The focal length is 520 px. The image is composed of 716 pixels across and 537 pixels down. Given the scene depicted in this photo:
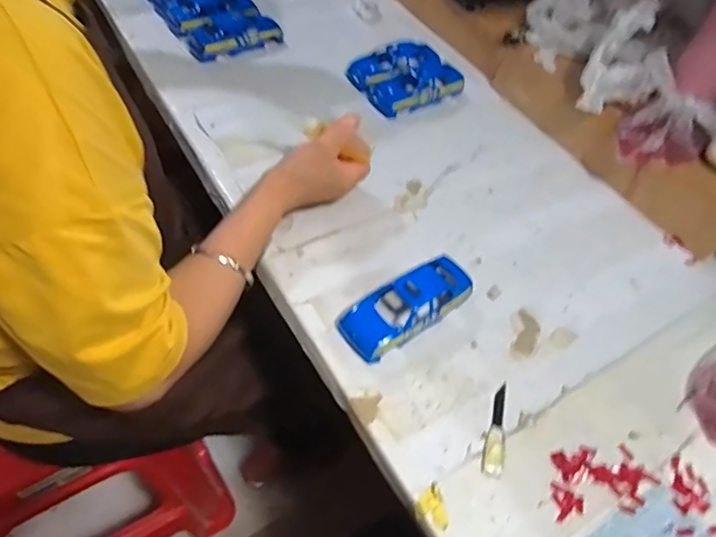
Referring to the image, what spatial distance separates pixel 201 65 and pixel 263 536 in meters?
0.855

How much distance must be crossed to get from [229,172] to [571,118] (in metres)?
0.413

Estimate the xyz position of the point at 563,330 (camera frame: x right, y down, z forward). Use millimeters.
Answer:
(192, 58, 494)

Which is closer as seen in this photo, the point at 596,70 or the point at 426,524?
the point at 426,524

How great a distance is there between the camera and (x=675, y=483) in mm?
417

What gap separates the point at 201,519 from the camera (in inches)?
39.19

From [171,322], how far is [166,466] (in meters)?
0.589

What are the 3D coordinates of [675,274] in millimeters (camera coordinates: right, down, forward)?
(334, 6, 561)

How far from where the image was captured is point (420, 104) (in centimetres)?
67.2

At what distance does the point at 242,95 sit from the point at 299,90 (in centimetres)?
7.4

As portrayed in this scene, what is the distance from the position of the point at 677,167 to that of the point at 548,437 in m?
0.341

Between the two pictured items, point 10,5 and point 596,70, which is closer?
point 10,5

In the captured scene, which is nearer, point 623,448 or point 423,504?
point 423,504

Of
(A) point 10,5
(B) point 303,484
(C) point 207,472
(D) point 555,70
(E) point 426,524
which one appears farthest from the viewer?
(B) point 303,484

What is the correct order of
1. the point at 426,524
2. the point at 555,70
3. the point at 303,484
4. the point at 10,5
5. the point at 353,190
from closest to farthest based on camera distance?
the point at 10,5, the point at 426,524, the point at 353,190, the point at 555,70, the point at 303,484

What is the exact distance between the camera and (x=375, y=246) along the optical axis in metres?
0.533

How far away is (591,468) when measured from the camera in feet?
1.376

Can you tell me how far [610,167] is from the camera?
2.046 ft

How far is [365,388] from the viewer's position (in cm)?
43.8

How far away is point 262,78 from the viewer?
0.682m

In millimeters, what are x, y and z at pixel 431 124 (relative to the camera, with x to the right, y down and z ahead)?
(92, -182, 661)

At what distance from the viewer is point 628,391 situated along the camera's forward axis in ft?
1.525

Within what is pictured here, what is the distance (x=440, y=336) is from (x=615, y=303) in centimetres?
19.1
